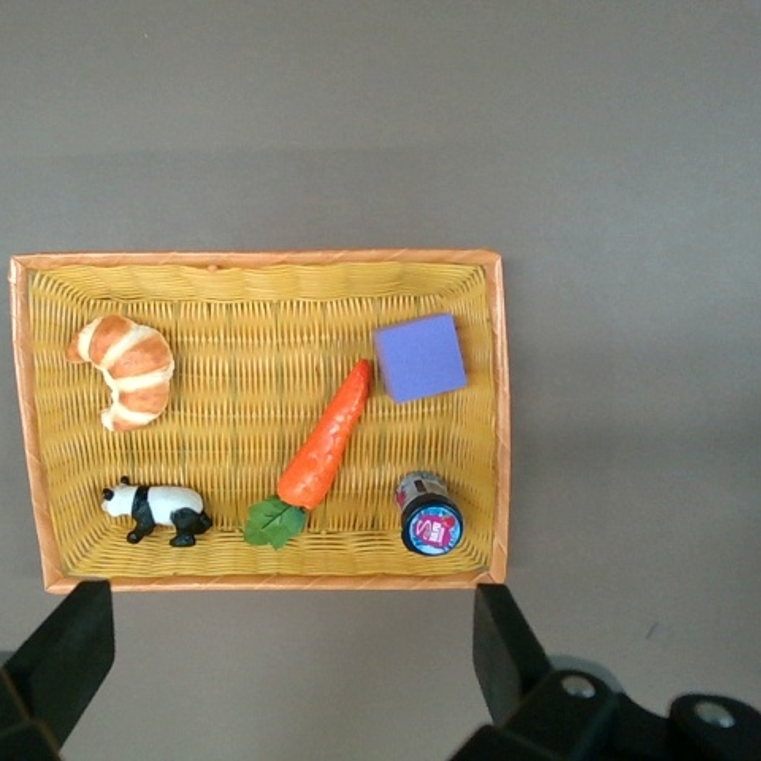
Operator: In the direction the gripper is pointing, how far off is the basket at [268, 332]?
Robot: Estimated 39.6 centimetres.
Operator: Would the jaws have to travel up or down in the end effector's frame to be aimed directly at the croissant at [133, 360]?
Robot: Shift up.
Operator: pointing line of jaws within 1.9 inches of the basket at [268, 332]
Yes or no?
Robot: no
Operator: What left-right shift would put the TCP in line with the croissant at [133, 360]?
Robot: Looks like 15.3 centimetres left.
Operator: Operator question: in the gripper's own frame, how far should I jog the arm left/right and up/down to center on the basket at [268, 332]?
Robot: The gripper should go 4.7 centimetres left and 7.7 centimetres up.
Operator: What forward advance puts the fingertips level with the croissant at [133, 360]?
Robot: 34.8 centimetres along the approach axis.
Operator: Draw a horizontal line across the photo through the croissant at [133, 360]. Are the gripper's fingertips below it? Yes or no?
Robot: Yes.
